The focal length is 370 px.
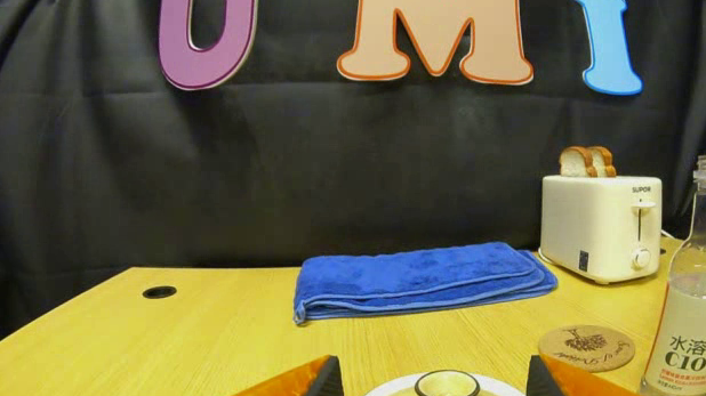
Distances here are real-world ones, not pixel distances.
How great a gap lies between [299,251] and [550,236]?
42.1 cm

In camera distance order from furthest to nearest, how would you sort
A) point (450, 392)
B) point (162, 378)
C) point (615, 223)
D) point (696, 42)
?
point (696, 42) > point (615, 223) > point (162, 378) > point (450, 392)

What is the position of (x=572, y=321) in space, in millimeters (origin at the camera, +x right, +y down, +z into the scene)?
(219, 147, 305)

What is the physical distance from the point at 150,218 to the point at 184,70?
0.966 ft

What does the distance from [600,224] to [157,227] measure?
2.311ft

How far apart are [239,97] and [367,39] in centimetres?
23.4

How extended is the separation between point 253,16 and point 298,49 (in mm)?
111

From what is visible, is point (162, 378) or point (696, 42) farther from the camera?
point (696, 42)

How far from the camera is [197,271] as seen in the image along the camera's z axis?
0.60 meters

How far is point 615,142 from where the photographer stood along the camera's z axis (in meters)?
0.56

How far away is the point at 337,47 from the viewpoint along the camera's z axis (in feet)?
1.81

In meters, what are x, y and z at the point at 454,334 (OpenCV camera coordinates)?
(0.094, 0.154, 0.326)

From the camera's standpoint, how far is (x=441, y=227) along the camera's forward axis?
0.60 m

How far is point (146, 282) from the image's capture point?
524 millimetres

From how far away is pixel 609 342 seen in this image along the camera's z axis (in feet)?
0.77

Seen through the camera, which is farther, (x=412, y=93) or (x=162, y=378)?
(x=412, y=93)

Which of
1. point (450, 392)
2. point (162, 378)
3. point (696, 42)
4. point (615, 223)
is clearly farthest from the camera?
point (696, 42)

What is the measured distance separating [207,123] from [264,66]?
142 mm

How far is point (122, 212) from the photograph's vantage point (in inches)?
23.05

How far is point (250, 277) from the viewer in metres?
0.56

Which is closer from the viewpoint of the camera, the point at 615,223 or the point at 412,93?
the point at 615,223

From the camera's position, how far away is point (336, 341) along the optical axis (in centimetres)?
33.7

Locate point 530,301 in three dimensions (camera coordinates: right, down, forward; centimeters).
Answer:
(20.6, 14.2, 38.0)
